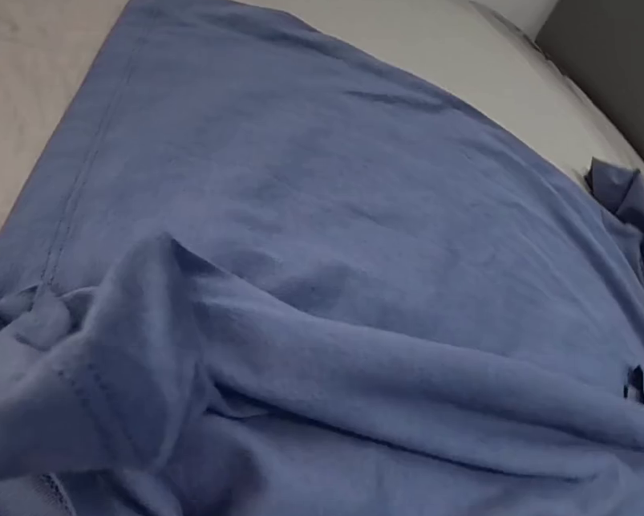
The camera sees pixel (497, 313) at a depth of 19.5 cm.
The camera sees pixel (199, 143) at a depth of 18.2 cm.
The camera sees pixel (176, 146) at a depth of 17.7 cm.
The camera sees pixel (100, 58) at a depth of 20.7 cm.
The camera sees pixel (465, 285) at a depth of 19.5 cm.
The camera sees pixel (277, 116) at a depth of 21.1 cm.
